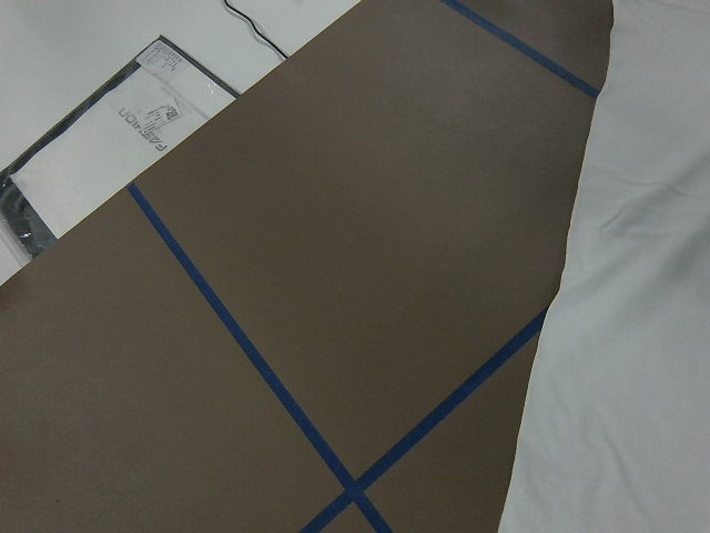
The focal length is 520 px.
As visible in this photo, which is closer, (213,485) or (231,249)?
(213,485)

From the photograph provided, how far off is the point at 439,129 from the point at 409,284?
0.166 meters

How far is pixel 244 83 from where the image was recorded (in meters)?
0.737

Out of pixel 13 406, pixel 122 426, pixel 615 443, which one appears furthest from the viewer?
pixel 13 406

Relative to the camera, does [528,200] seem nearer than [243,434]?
No

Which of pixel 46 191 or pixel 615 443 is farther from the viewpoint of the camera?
pixel 46 191

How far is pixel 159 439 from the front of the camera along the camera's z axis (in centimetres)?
44.8

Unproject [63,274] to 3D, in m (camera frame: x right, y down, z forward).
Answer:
(-0.304, 0.006, 0.537)

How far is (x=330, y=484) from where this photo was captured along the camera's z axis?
15.97 inches

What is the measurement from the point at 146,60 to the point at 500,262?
0.647 metres

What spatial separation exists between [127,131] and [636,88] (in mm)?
647

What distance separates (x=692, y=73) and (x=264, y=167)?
1.374 ft

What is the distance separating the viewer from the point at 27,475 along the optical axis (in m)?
0.459

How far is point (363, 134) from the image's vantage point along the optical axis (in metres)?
0.528

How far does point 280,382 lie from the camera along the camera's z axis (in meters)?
0.446

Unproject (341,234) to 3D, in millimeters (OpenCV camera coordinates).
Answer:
(-14, -33, 489)

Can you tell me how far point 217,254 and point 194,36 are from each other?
1.521 ft

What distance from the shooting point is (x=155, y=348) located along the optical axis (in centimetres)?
48.2

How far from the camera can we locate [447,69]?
53.7 centimetres

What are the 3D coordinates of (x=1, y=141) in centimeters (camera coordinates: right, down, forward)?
(-54.6, -19.7, 79.1)

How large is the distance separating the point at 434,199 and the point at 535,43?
0.665ft

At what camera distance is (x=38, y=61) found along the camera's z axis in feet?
2.783

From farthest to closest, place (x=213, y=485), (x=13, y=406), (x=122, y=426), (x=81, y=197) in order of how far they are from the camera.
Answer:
(x=81, y=197) → (x=13, y=406) → (x=122, y=426) → (x=213, y=485)
